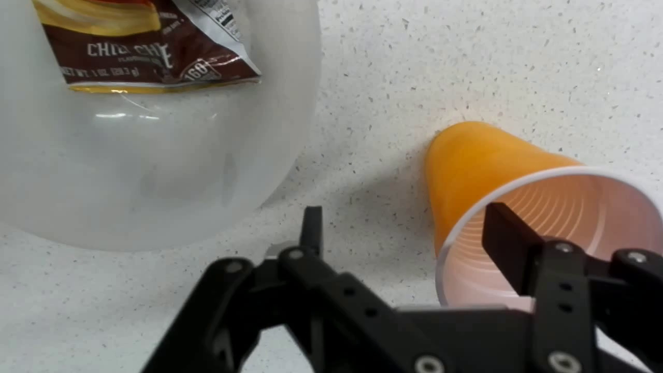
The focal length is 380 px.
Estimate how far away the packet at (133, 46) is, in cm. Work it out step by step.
Real span ≈ 10.8 cm
Edge pixels: (51, 46), (244, 46)
Span in pixels = 244 − 51 = 193 px
Depth = focal length × real span / span in pixels = 380 × 10.8 / 193 = 21.3 cm
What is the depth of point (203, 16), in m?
0.196
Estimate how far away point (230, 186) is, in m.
0.214
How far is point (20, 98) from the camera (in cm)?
23.2
